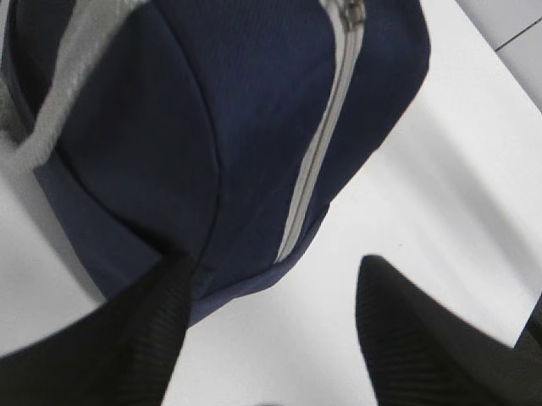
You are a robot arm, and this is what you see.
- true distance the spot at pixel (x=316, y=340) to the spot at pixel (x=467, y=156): 31 centimetres.
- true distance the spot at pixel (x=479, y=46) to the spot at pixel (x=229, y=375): 58 centimetres.
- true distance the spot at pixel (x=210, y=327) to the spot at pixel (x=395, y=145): 28 centimetres.
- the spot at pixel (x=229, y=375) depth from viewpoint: 28 centimetres.
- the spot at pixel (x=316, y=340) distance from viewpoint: 32 centimetres.
